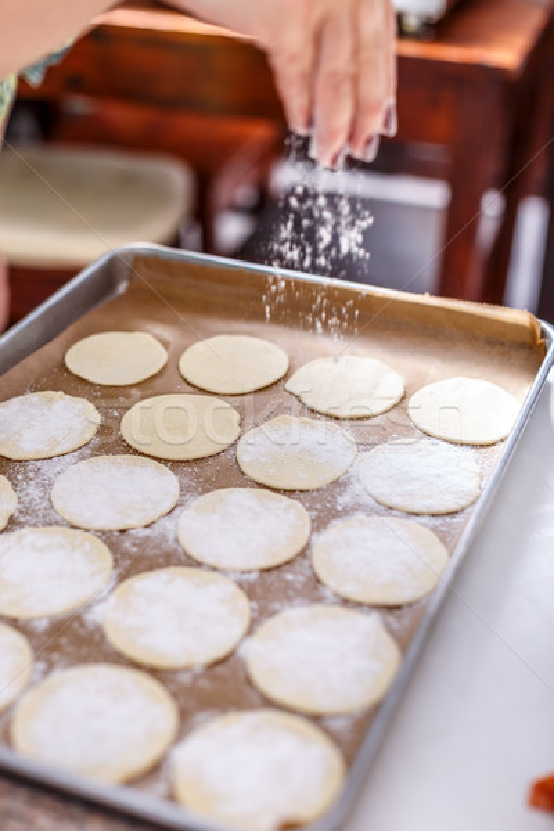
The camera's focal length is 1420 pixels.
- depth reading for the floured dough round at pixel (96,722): 27 inches
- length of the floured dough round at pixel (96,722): 3 inches
